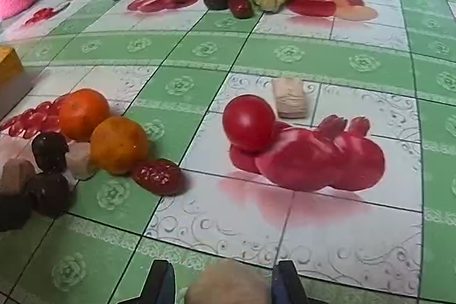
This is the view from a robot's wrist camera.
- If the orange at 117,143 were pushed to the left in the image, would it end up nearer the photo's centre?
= no
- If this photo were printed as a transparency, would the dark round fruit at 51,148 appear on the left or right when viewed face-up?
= left
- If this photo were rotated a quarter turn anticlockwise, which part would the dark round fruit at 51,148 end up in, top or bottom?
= bottom
